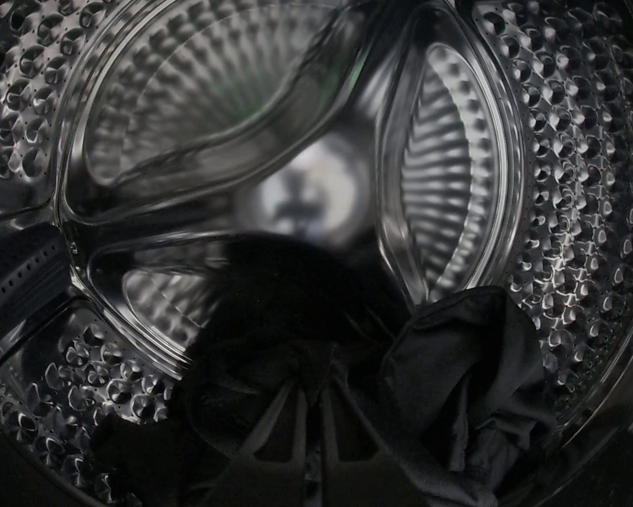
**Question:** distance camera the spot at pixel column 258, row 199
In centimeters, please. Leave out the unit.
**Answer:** 14.7

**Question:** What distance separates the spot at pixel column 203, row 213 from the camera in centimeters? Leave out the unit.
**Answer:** 14.9

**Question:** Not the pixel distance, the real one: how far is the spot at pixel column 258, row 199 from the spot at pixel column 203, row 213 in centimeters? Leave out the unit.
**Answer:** 4.3

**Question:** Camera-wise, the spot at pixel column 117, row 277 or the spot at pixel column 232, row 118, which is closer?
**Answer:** spot at pixel column 232, row 118

